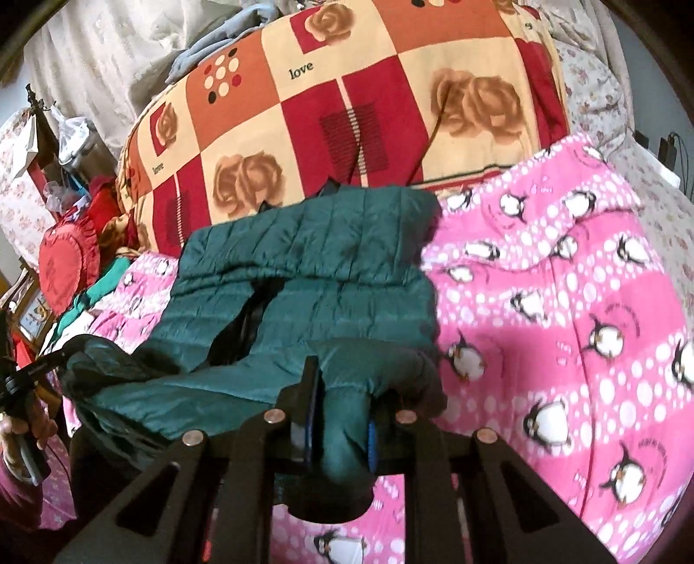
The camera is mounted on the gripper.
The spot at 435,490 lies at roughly 4.8 cm from the camera.
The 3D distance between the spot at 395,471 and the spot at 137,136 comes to 101.2 cm.
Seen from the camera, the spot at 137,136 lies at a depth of 56.7 cm.
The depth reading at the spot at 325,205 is 39.7 cm.
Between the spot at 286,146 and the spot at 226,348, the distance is 40.6 cm.
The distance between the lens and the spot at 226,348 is 30.0 cm.
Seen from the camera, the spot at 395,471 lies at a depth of 6.5 cm.
